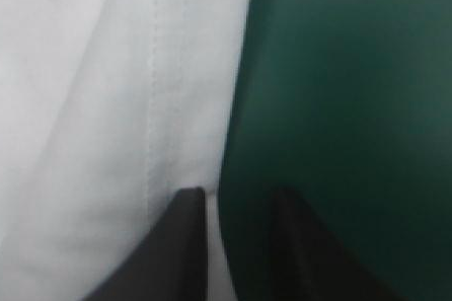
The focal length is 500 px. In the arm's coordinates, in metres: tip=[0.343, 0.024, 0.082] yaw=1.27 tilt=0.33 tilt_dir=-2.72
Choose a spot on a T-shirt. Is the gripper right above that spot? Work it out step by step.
T-shirt: pixel (39, 77)
Where the gripper would land: (236, 221)
Error right in the picture ≈ -0.052 m
Error up in the picture ≈ 0.034 m
Picture right, in the arm's axes = (cos(yaw), sin(yaw)) = (cos(1.27), sin(1.27)) = (0.296, 0.955)
Picture up, in the arm's axes = (-sin(yaw), cos(yaw)) = (-0.955, 0.296)
Move = error right × picture right + error up × picture up = -0.052 × (0.296, 0.955) + 0.034 × (-0.955, 0.296) = (-0.048, -0.040) m
New position = tip + move = (0.343, 0.024) + (-0.048, -0.040) = (0.295, -0.016) m
Distance to move = √((-0.048)² + (-0.040)²) = 0.062 m
Lined up (within 0.02 m)? 0.062 ≥ 0.02, so no
